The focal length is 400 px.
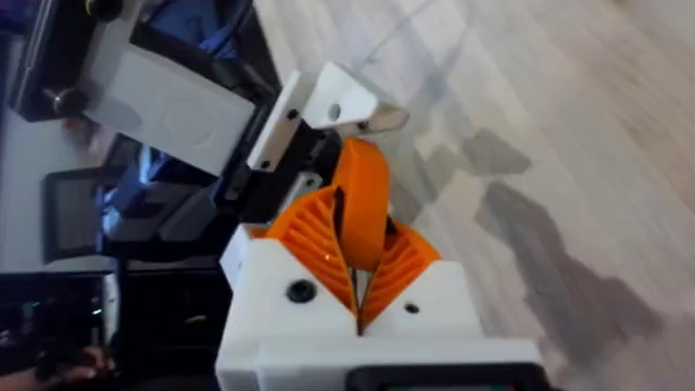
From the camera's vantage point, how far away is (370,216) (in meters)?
0.176

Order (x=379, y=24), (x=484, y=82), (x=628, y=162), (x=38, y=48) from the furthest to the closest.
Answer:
(x=379, y=24) → (x=484, y=82) → (x=628, y=162) → (x=38, y=48)

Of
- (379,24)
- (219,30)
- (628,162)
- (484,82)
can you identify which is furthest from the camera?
(219,30)

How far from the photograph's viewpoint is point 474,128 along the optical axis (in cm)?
36.0

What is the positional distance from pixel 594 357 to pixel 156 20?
3.246 feet

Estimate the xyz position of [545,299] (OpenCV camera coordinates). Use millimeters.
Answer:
(145, 83, 299)

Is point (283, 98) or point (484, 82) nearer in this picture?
point (283, 98)

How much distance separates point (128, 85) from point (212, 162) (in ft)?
0.221

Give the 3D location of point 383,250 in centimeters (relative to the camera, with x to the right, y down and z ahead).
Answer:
(1.4, 2.7, 17.4)

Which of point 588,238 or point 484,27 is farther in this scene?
point 484,27

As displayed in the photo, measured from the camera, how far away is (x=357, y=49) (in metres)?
0.487

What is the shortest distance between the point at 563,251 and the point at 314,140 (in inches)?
7.85

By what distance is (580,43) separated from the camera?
302 millimetres

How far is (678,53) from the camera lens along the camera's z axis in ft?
0.848

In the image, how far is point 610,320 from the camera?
10.52 inches

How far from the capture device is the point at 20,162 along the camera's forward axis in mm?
1857

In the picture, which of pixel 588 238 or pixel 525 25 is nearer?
pixel 588 238

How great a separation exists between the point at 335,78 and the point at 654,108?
0.214 meters

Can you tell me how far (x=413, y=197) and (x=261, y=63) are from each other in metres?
0.399

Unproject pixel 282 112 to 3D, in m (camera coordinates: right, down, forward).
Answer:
(-0.042, -0.047, 0.241)

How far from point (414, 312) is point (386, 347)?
0.034m

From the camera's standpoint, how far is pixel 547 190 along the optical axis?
0.307 m

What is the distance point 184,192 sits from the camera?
414 millimetres
